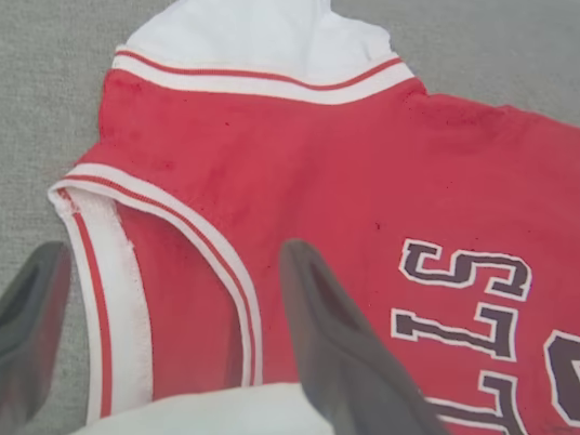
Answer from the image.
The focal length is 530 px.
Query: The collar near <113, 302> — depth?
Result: Approx. 194 millimeters
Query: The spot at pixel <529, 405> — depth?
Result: Approx. 253 millimeters
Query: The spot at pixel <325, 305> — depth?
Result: Approx. 89 millimeters
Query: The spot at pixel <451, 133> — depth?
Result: Approx. 316 millimeters
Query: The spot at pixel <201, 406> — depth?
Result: Approx. 179 millimeters
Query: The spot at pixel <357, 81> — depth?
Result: Approx. 302 millimeters
